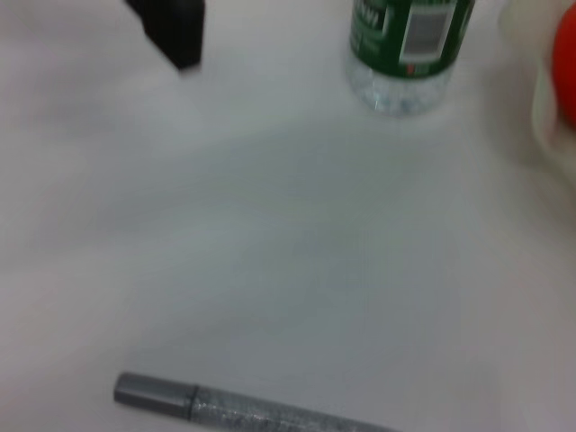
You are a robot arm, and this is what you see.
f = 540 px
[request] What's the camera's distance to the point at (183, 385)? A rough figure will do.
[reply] Approx. 23 centimeters
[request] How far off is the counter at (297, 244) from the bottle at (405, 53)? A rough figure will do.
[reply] Approx. 11 centimeters
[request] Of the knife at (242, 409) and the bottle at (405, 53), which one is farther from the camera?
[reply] The bottle
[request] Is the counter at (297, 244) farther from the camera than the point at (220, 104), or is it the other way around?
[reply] The point at (220, 104)
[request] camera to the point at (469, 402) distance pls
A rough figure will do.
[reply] Approx. 23 centimeters
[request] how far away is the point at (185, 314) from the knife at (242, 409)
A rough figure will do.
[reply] Approx. 5 centimeters
